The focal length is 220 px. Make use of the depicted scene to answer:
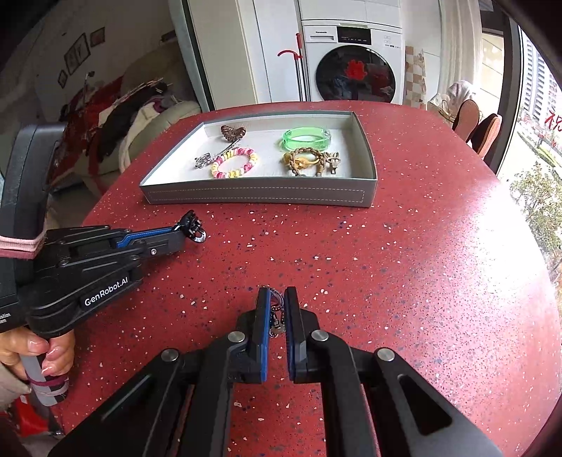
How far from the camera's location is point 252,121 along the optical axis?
356 millimetres

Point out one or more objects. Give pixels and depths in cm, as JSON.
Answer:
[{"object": "silver heart-shaped charm", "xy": [276, 310], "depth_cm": 12.8}]

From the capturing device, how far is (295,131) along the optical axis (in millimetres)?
316

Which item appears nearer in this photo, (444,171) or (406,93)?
(444,171)

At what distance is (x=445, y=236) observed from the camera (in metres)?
0.171

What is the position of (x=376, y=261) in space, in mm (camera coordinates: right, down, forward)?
(87, 18, 170)

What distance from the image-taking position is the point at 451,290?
0.450ft

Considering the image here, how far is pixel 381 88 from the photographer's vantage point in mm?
947

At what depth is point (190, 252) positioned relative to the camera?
0.676 ft

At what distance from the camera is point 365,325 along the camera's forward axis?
0.138 meters

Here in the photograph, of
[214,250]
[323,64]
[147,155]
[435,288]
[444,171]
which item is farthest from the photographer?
[323,64]

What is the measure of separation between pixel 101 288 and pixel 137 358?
0.094 meters

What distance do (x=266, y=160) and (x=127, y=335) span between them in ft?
0.888

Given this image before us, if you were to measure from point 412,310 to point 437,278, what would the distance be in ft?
0.139

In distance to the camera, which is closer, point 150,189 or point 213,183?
point 213,183

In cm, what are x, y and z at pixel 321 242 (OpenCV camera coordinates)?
(4.1, 0.2, 19.1)

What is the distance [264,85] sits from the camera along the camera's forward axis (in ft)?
3.529

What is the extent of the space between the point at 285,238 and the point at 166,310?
12.8cm
